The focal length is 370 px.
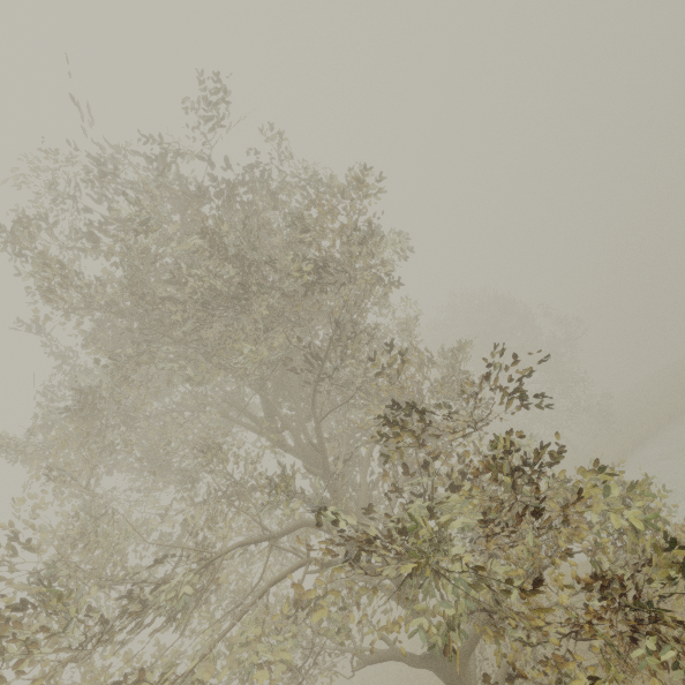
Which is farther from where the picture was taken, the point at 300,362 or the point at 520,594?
the point at 300,362

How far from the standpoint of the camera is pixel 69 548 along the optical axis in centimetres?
555

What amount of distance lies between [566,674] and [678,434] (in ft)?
77.4

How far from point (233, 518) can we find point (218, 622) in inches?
62.1

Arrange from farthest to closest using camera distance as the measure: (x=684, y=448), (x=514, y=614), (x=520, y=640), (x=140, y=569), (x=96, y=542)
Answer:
(x=684, y=448) → (x=140, y=569) → (x=96, y=542) → (x=520, y=640) → (x=514, y=614)

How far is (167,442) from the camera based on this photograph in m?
7.60

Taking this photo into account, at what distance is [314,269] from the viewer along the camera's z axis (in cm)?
617

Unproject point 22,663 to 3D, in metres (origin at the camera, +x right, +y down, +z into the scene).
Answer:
(-3.09, 3.10, 3.69)

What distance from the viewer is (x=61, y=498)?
5.86 metres

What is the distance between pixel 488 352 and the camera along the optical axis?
30218mm

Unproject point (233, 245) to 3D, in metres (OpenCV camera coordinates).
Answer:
(-1.68, -1.51, 5.69)

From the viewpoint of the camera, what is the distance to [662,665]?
4.14m

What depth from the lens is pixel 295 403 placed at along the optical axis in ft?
29.6

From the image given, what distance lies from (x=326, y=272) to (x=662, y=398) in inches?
1346

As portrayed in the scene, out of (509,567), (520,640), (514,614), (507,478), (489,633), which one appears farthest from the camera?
(509,567)

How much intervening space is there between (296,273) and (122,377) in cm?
466

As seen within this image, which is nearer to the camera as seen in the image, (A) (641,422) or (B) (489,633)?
(B) (489,633)

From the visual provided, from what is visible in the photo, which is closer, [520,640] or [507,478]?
[507,478]

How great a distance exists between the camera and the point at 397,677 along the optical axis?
16.2 m

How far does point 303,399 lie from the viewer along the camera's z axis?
32.8 feet

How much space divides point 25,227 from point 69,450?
5.17 m

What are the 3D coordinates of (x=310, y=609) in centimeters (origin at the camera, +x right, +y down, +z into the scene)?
(-48, 403, 569)

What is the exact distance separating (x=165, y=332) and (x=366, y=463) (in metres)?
5.44
